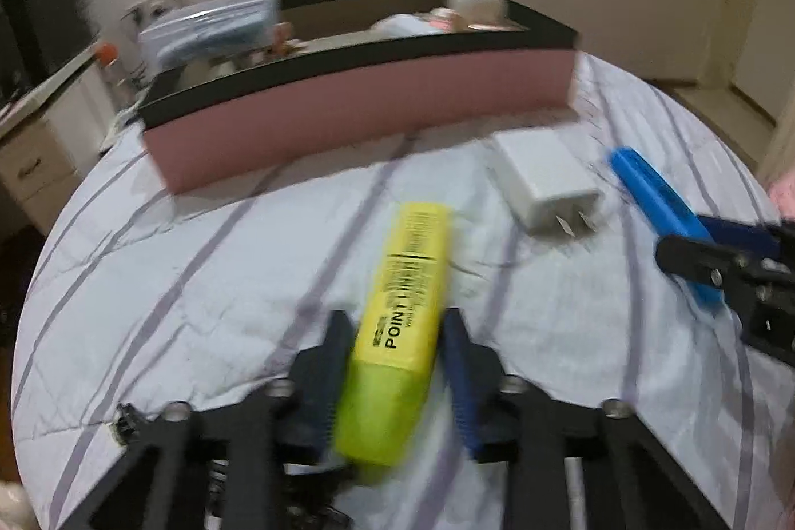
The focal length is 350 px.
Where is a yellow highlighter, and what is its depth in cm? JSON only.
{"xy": [392, 359], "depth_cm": 9.9}
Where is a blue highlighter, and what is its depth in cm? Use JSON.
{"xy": [659, 202], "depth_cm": 13.9}
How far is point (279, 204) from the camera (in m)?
0.166
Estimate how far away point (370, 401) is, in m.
0.093
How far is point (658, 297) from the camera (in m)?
0.118
